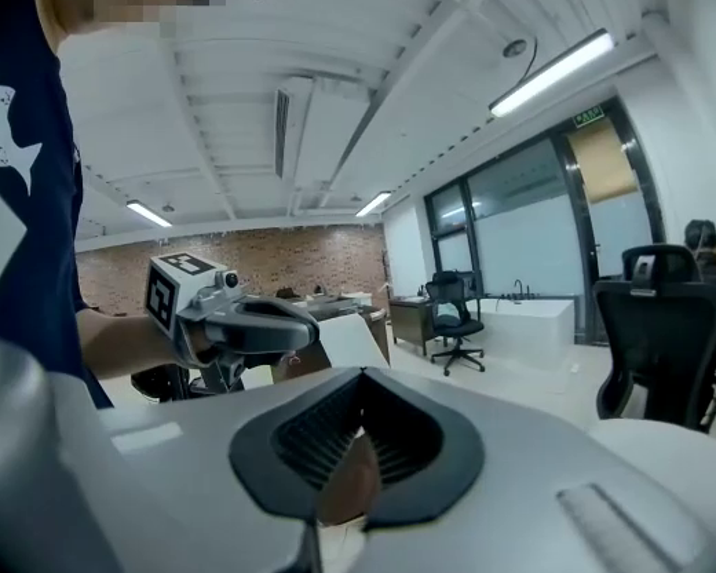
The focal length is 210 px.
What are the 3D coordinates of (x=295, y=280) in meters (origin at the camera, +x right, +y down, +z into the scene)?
(-1.293, -0.118, 4.195)

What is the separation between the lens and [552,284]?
1990 mm

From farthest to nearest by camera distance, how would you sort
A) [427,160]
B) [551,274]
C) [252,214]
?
[252,214] → [427,160] → [551,274]

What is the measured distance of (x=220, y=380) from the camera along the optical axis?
203 millimetres

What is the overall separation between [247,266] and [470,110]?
4.396m

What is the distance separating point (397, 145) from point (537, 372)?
10.366ft

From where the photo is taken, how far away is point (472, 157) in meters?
2.452

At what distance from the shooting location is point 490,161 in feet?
7.937

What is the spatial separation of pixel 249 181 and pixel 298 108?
1.778 meters

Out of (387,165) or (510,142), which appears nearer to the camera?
(510,142)

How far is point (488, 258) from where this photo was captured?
286.8cm

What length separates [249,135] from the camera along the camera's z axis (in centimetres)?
176.7

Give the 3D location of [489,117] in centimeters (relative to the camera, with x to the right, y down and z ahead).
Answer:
(163.5, -206.2, 180.7)

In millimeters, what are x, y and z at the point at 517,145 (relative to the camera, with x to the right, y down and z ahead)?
(2129, -1842, 1962)

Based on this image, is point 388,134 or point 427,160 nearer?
point 388,134

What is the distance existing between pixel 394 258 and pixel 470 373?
126.63 inches

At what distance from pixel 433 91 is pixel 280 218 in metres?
3.540

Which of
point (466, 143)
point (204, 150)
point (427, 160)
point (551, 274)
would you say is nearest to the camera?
point (204, 150)

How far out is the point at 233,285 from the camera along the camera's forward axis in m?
0.225

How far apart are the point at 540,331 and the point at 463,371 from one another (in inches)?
35.63

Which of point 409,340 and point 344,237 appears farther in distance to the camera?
point 344,237

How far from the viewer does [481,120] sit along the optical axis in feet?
6.144

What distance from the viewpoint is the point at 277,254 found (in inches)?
160.19
